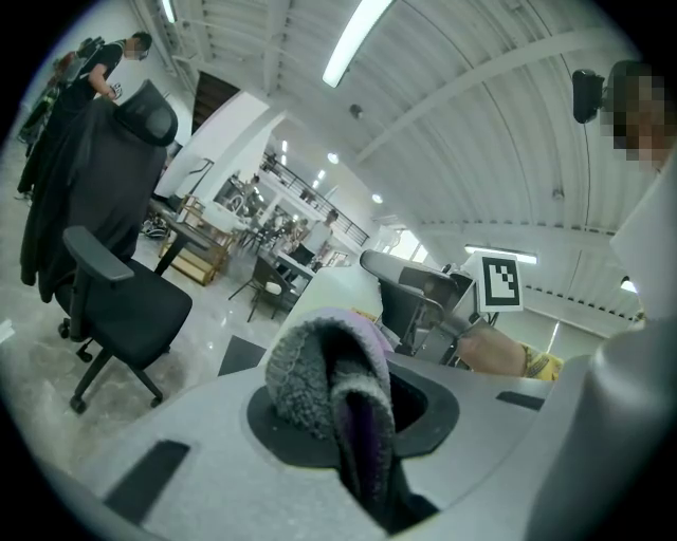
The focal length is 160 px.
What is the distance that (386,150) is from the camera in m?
2.072

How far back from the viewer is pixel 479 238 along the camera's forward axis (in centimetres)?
238.8

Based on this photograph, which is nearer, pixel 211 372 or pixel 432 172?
pixel 211 372

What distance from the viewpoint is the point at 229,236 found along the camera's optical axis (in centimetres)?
156.0

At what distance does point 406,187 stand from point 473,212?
121.7cm

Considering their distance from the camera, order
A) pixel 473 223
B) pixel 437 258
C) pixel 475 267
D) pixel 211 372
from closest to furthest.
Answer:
1. pixel 475 267
2. pixel 211 372
3. pixel 473 223
4. pixel 437 258

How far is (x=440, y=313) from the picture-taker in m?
0.150

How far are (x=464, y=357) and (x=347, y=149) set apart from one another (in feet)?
10.109

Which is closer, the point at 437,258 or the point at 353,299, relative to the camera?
the point at 353,299

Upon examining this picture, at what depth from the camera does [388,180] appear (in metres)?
2.702

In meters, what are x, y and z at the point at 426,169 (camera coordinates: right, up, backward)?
(1.192, 1.484, -1.957)

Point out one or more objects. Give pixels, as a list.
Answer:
- folded cloth (327,378)

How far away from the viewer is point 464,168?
1532 mm

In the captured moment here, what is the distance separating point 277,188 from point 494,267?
5.615 m

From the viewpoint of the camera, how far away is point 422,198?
2.578 meters

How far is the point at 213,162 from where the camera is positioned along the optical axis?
6.551 feet

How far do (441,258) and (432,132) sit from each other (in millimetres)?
3129

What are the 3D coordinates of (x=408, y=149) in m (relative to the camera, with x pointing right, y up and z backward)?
(0.885, 1.692, -1.821)
